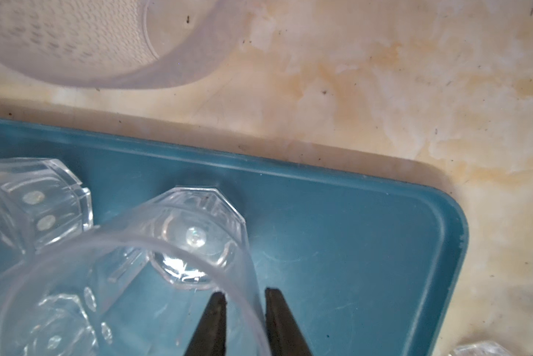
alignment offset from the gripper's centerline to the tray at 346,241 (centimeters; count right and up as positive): 7, -2
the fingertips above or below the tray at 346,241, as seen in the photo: below
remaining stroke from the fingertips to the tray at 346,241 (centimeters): 6
